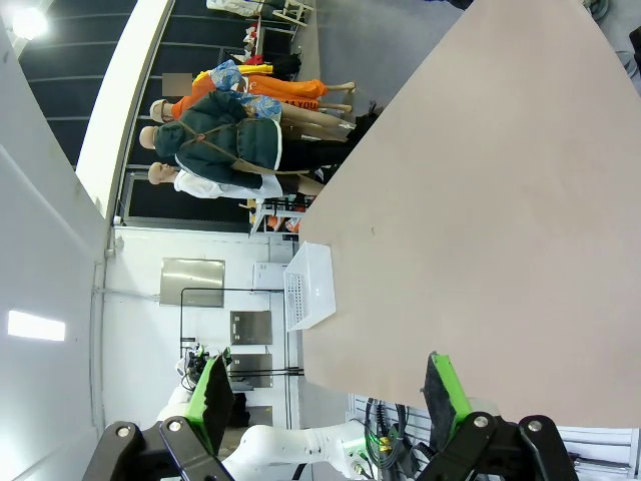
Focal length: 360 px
How far are pixel (69,217) and the basket at (296,293) from each other?
(a) 2.7 meters (b) 1.4 meters (c) 9.8 meters (d) 5.1 meters
(a) 2.7 meters

what's the real distance pixel (345,114) to pixel (257,53)
(a) 4.8 meters (b) 9.1 meters (c) 2.6 meters
(c) 2.6 meters

What's the depth to the basket at (296,293)?
(a) 2.8 meters (b) 1.8 meters (c) 1.2 meters (d) 4.2 meters
(c) 1.2 meters

How do pixel (194,339) and pixel (69,217) compare, which is closer to the camera?
(a) pixel (194,339) (b) pixel (69,217)
(b) pixel (69,217)

